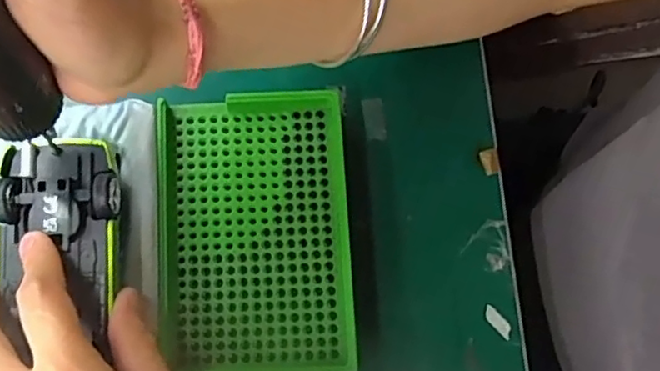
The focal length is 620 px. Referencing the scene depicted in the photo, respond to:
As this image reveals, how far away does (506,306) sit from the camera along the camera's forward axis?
0.321m

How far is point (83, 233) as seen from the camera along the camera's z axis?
0.262m

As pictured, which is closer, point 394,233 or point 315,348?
point 315,348

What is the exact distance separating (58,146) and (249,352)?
13.1 centimetres

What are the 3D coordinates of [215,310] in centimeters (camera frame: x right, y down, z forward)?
(-5.6, 6.0, 29.4)

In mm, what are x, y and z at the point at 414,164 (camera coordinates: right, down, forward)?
(43, -10, 340)

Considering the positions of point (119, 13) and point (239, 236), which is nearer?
point (119, 13)

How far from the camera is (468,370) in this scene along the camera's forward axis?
0.311 m

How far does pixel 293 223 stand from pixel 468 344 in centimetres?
10.5

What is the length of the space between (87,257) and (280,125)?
0.118 m

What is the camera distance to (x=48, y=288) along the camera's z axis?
0.736 ft

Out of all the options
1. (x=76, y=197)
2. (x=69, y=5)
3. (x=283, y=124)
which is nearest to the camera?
(x=69, y=5)

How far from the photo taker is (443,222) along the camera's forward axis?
0.332m

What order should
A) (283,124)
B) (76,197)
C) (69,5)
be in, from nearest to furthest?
(69,5) < (76,197) < (283,124)

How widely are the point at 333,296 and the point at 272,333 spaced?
3.5 centimetres

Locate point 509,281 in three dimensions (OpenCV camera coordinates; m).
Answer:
(0.088, 0.049, 0.323)

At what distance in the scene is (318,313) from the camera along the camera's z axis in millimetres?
298

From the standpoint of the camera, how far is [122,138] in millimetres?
294

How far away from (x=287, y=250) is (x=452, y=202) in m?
0.093

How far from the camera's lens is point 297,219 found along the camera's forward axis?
0.310m

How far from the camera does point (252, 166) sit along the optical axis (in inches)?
12.43

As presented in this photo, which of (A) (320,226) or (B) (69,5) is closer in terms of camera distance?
(B) (69,5)

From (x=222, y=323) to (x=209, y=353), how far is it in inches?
0.60
